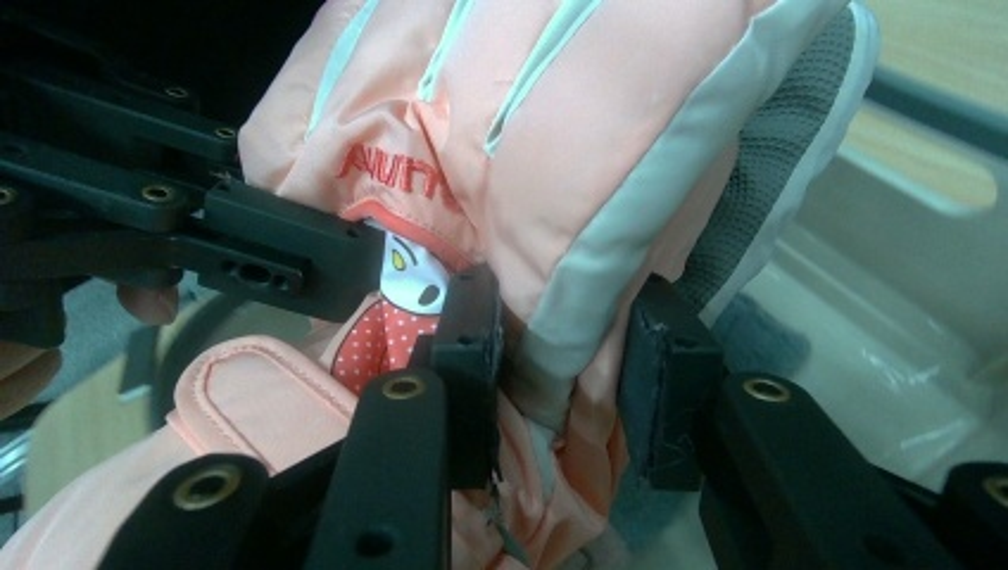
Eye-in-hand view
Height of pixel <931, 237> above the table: 1.5 inches.
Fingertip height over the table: 4.8 inches.
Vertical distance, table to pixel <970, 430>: 0.0 inches.
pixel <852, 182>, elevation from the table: 1.7 inches.
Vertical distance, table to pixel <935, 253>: 1.3 inches.
